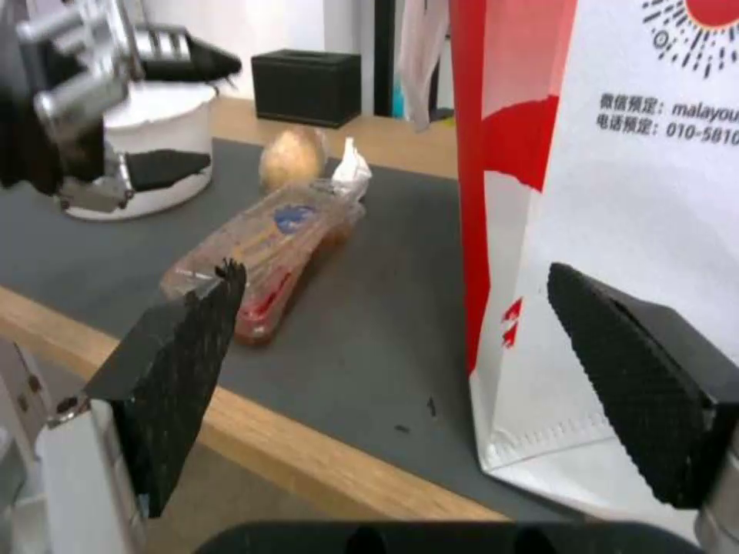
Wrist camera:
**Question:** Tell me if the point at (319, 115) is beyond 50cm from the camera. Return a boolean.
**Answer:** True

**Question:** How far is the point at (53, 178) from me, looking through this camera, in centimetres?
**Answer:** 22.4

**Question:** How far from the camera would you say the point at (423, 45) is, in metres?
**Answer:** 0.248

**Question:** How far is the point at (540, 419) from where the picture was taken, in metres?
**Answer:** 0.210

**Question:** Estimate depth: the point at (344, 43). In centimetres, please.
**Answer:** 91.1

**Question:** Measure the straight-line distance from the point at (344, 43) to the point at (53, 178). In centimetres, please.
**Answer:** 79.8

